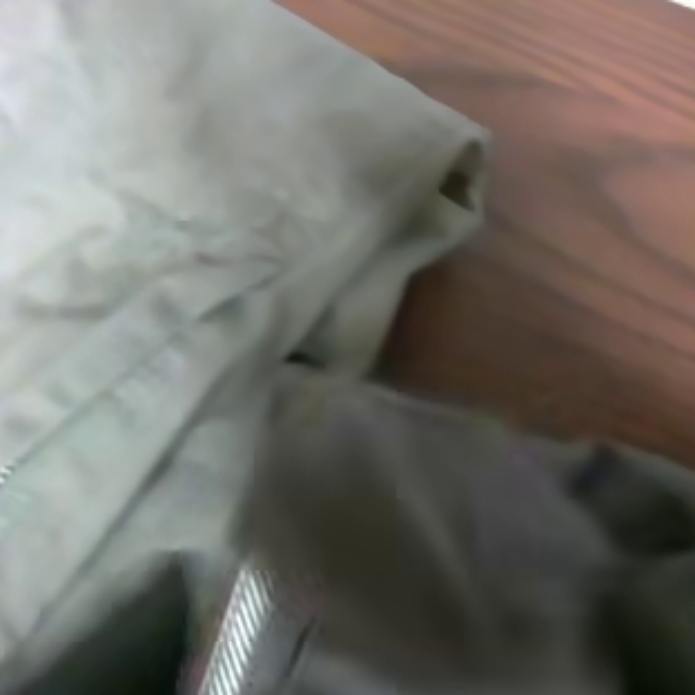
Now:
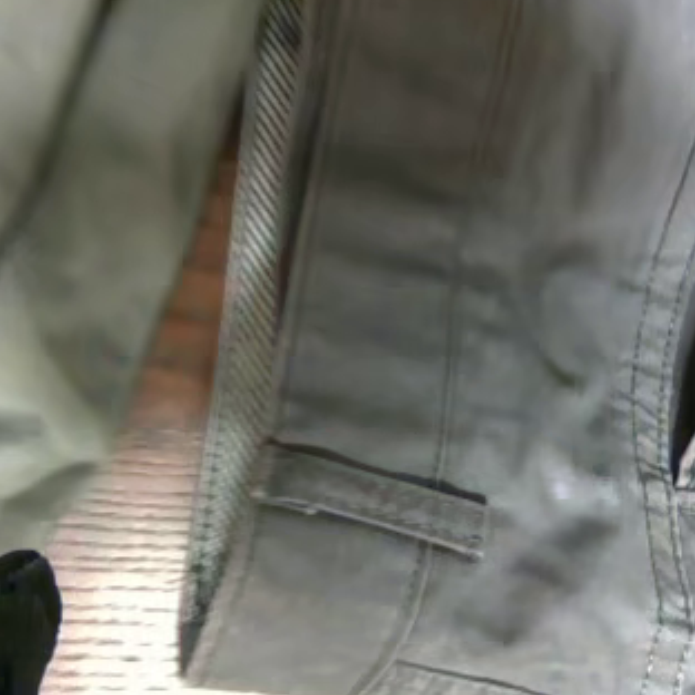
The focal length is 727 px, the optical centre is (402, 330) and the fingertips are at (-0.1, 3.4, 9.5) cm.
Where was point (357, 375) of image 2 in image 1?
out of view
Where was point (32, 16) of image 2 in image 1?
[79, 509]
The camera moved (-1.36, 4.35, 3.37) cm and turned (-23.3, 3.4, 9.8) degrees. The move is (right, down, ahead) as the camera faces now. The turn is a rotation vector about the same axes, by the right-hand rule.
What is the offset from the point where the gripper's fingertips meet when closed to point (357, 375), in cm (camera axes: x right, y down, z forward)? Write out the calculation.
In image 1: out of view, so can't triangulate
Depth by eye ≈ 17.3 cm
Right of the camera = (x − centre x) × depth / focal length = (357 − 402) × 17.3 / 727 = -1.1 cm
Down from the camera = (y − centre y) × depth / focal length = (375 − 330) × 17.3 / 727 = 1.1 cm
From the fingertips = (right, down, depth) − fingertips = (-1.1, 1.1, 17.3) − (-0.1, 3.4, 9.5) = (-1.0, -2.3, 7.8) cm
Between the fingers? no
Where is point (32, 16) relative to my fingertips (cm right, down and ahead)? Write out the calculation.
In image 1: (79, 509)
Lens distortion: small
Without the rotation = (79, 509) rotated by (23.3, -3.4, -9.8) degrees = (47, 267)
Shift in y = 267 − 16 = 251 px
Pixels from centre = 267 − 330 = -63 px
Depth = (focal length × move down − pixels from centre × move ahead) / shift = (727 × 4.35 − (-63) × 3.37) / 251 = (3162.45 − (-212.31)) / 251 = 3374.76 / 251 = 13.4 cm
Right of the camera = (x − centre x) × depth / focal length = (32 − 402) × 13.4 / 727 = -6.8 cm
Down from the camera = (y − centre y) × depth / focal length = (16 − 330) × 13.4 / 727 = -5.8 cm
From the fingertips = (right, down, depth) − fingertips = (-6.8, -5.8, 13.4) − (-0.1, 3.4, 9.5) = (-6.7, -9.2, 3.9) cm
Between the fingers? no
